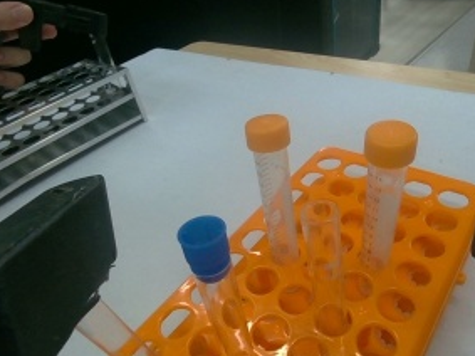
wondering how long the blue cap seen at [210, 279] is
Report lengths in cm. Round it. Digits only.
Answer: 2
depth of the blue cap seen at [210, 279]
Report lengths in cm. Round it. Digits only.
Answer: 13
